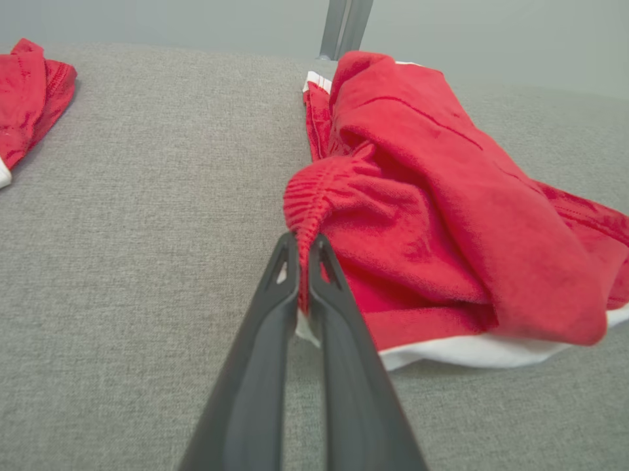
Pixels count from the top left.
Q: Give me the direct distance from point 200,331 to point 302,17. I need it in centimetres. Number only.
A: 61.1
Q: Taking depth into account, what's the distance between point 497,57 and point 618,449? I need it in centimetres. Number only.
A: 74.3
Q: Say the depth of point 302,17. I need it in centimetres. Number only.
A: 56.8
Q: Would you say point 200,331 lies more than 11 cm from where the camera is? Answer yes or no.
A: yes
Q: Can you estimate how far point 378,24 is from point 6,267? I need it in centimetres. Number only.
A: 66.8
